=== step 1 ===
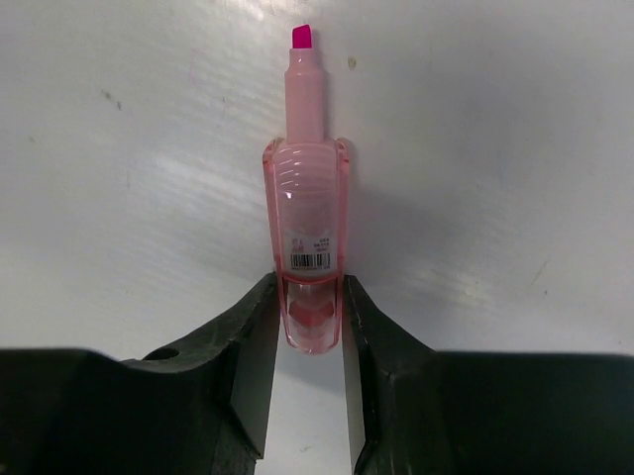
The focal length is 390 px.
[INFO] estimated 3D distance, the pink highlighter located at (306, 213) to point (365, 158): 2.7 cm
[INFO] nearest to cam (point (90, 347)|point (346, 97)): point (346, 97)
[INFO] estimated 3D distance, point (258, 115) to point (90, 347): 13.0 cm
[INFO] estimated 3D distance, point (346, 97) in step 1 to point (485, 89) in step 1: 4.2 cm
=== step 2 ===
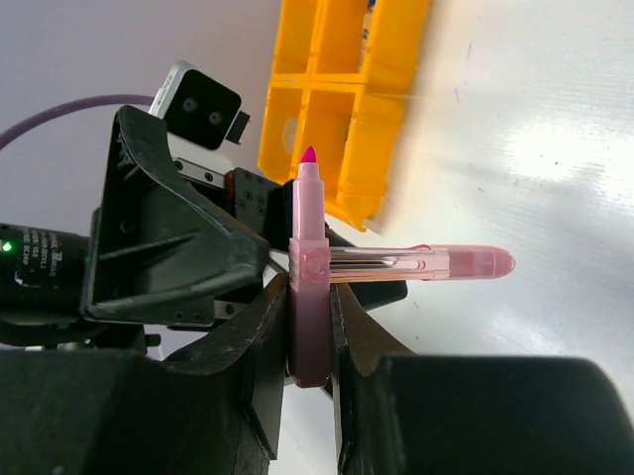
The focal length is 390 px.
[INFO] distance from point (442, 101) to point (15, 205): 62.6 cm
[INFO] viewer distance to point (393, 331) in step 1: 9.0 cm
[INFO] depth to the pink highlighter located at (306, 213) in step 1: 12.2 cm
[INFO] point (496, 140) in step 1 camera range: 12.2 cm
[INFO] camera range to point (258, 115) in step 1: 12.3 cm
